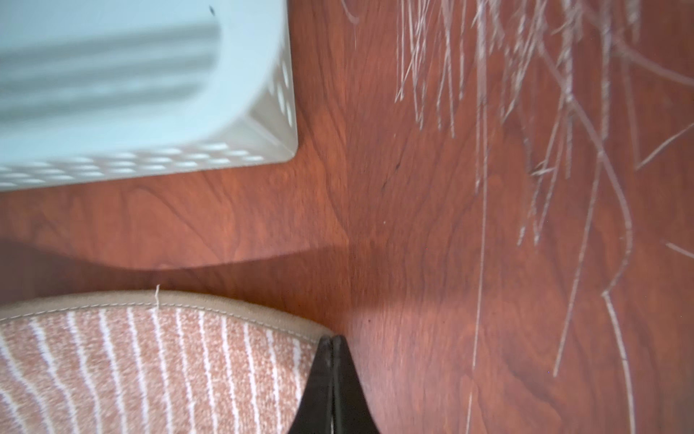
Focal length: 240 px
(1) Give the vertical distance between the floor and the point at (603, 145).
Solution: ~0 millimeters
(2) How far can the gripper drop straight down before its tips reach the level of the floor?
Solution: ~28 millimeters
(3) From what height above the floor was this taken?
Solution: ~120 millimeters
